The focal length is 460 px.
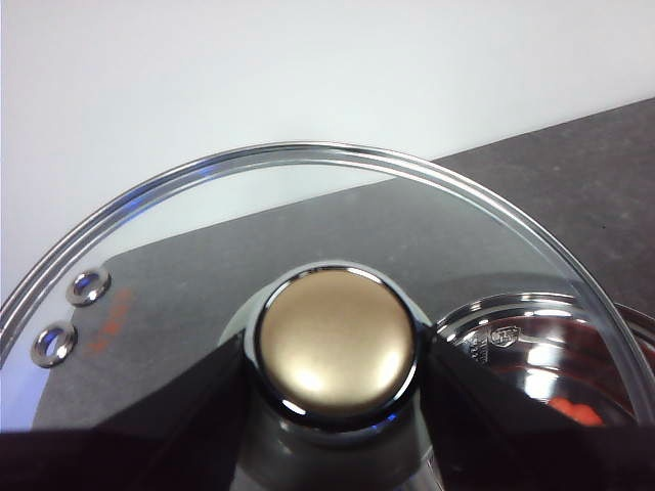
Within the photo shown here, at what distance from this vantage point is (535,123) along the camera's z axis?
34.18 inches

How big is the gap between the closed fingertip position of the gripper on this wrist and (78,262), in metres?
0.110

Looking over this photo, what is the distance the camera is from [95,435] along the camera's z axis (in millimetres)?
58

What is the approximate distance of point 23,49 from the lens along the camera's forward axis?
61.8 centimetres

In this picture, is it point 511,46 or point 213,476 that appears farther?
point 511,46

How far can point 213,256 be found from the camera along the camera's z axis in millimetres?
790

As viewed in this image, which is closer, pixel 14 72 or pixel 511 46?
pixel 14 72

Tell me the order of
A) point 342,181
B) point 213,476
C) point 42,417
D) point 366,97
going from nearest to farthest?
point 213,476 < point 42,417 < point 366,97 < point 342,181

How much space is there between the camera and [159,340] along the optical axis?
0.663m

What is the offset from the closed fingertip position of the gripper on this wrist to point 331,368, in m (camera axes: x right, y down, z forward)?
(-0.001, 0.000, -0.032)

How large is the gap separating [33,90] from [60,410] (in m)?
0.439

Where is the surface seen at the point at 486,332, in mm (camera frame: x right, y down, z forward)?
(131, 75, 403)

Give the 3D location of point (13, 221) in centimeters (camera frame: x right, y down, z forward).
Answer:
(-51.9, -4.0, 75.4)

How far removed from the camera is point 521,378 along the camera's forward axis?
0.401m

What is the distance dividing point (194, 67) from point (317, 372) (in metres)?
0.676

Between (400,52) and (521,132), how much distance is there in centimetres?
30.0

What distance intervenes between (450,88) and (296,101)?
26.2 centimetres

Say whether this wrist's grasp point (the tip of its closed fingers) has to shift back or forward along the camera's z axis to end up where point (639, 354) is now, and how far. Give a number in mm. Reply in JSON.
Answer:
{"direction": "forward", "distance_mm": 21}

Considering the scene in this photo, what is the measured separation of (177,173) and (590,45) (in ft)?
2.769

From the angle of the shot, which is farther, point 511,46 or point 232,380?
point 511,46

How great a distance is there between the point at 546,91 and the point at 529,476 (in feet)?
2.927

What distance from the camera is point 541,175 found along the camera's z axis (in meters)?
0.783

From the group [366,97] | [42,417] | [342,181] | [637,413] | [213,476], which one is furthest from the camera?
[342,181]

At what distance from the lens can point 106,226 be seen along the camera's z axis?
0.181m

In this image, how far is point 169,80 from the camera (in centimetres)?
68.2

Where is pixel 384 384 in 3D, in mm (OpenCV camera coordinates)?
(10, 29, 99)

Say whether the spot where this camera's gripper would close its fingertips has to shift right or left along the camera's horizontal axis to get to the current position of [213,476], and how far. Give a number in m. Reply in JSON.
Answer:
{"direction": "left", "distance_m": 0.025}
